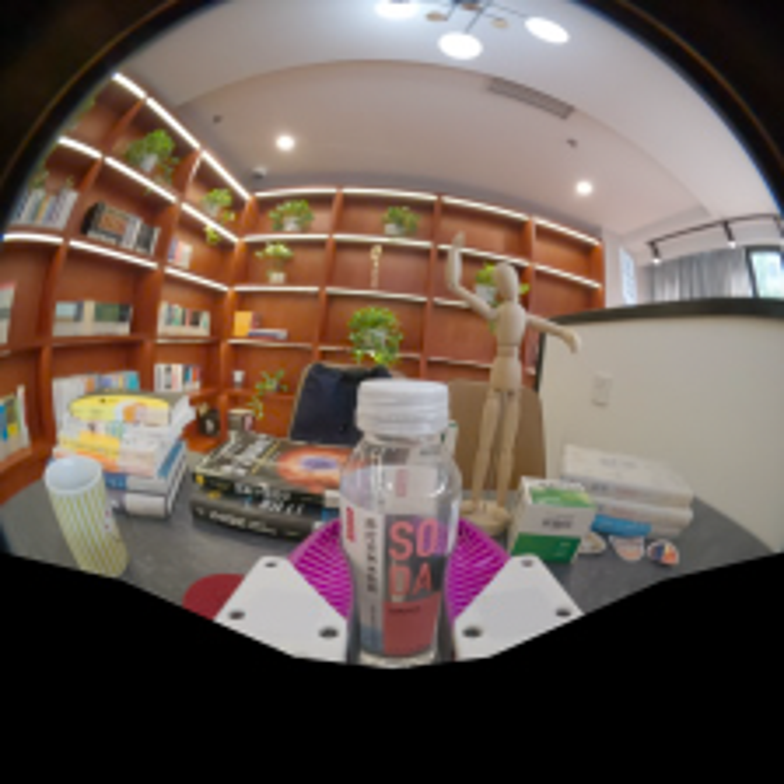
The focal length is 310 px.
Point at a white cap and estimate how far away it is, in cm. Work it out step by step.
Pixel: (386, 407)
Opposite edges: (358, 407), (446, 407)
Apparent span = 446 - 358 = 88 px
Real span ~ 2.9 cm
Distance from the camera = focal length * real span / apparent span = 310 * 2.9 / 88 = 10.2 cm
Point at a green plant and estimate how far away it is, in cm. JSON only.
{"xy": [372, 334], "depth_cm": 211.0}
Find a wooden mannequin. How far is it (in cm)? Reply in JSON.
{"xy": [502, 404], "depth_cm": 35.6}
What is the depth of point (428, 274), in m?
2.207
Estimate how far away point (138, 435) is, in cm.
29.0
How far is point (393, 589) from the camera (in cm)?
9.4
